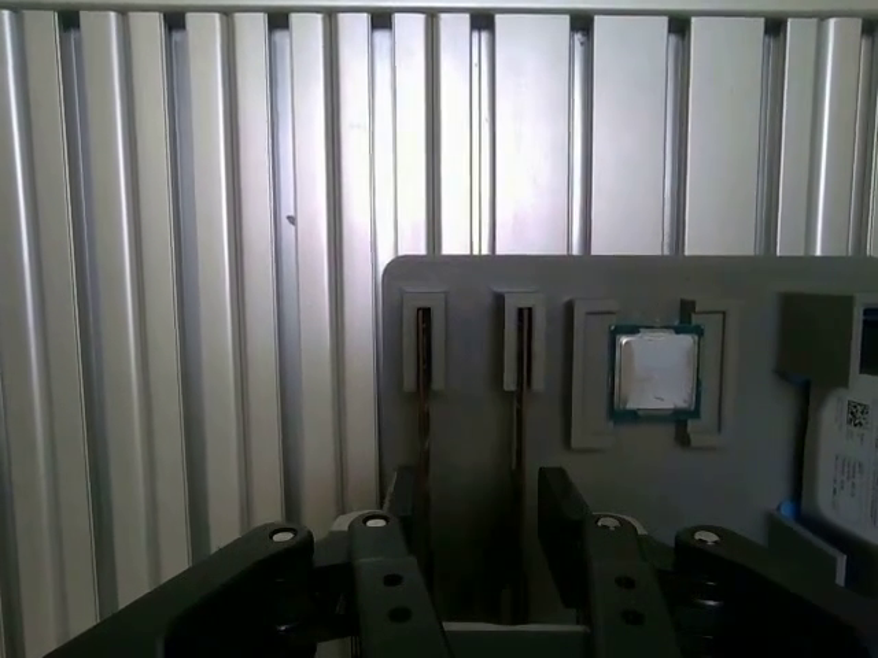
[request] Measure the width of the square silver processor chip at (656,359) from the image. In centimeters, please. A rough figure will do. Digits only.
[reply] 3
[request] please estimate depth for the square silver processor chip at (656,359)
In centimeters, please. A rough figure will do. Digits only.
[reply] 20
